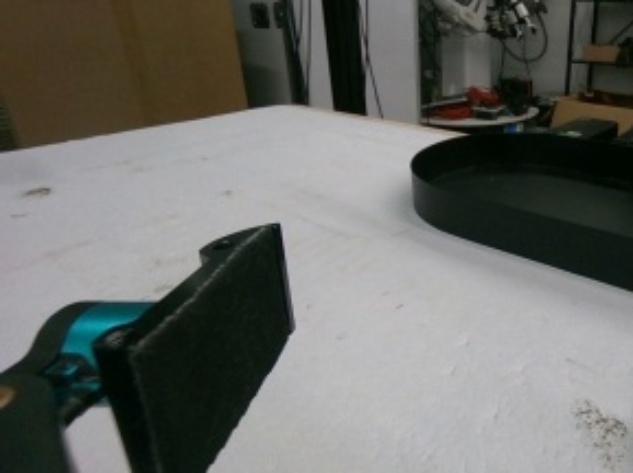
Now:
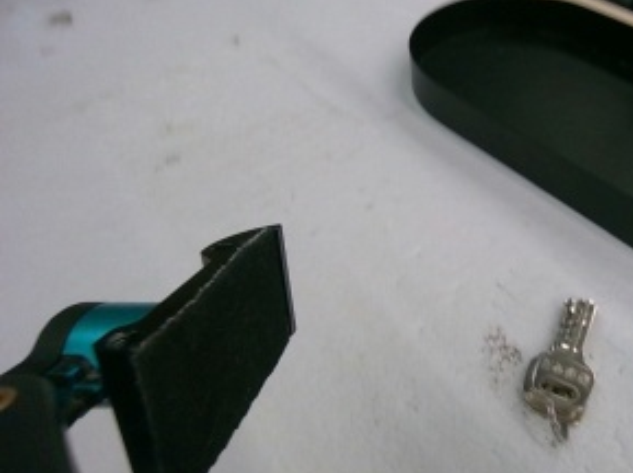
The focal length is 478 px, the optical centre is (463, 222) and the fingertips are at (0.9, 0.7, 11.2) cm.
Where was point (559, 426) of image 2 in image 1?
out of view
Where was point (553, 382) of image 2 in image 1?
out of view
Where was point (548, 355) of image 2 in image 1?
out of view
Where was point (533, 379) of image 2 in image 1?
out of view
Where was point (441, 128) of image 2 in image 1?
[453, 237]
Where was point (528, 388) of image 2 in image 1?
out of view
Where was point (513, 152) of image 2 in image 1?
[539, 240]
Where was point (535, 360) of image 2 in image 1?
out of view
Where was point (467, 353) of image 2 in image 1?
[561, 433]
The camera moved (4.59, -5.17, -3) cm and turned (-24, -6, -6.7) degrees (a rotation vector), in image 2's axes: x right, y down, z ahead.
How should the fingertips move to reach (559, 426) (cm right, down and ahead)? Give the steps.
In image 1: out of view, so can't triangulate
Depth ≈ 18.6 cm
Right of the camera = (x − centre x) × depth ÷ focal length = (559 − 463) × 18.6 ÷ 478 = 3.7 cm
Down from the camera = (y − centre y) × depth ÷ focal length = (426 − 222) × 18.6 ÷ 478 = 7.9 cm
Offset = (right, down, depth) − fingertips = (3.7, 7.9, 18.6) − (0.9, 0.7, 11.2) = (2.8, 7.2, 7.4) cm
Would closing now pinch that exact spot? no
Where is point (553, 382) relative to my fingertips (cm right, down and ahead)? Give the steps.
In image 1: out of view, so can't triangulate
Depth ≈ 18.9 cm
Right of the camera = (x − centre x) × depth ÷ focal length = (553 − 463) × 18.9 ÷ 478 = 3.6 cm
Down from the camera = (y − centre y) × depth ÷ focal length = (382 − 222) × 18.9 ÷ 478 = 6.3 cm
Offset = (right, down, depth) − fingertips = (3.6, 6.3, 18.9) − (0.9, 0.7, 11.2) = (2.7, 5.6, 7.7) cm
Would closing now pinch that exact spot? no
